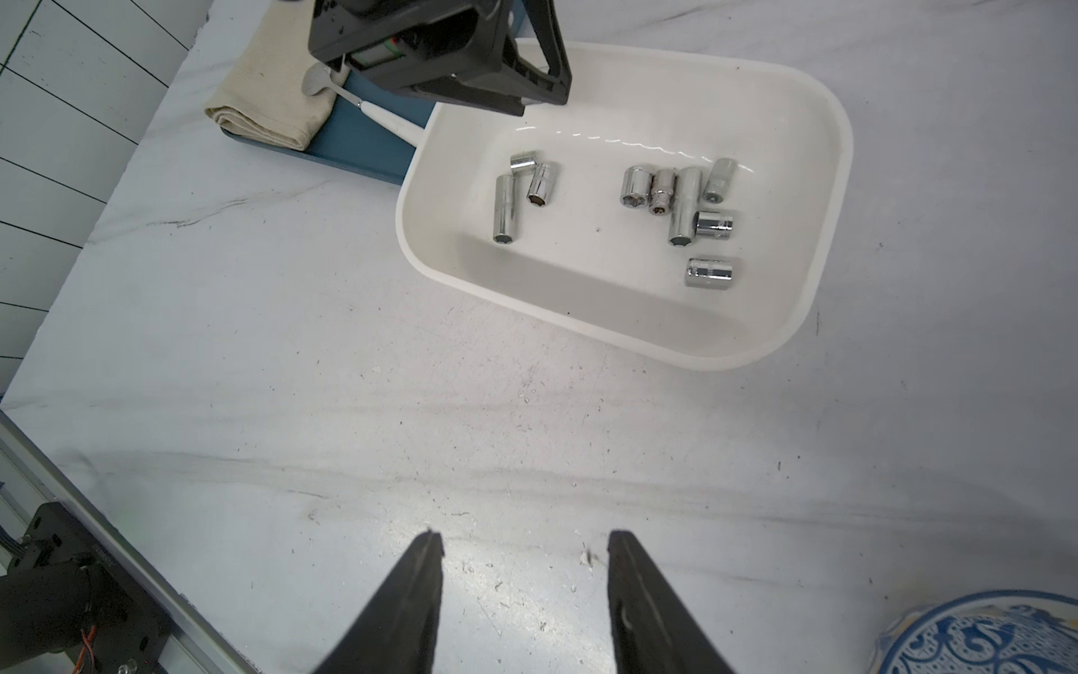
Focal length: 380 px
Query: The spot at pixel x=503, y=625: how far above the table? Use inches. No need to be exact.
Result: 0 inches
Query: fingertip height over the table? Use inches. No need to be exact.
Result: 6 inches
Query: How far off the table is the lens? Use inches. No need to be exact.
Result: 10 inches
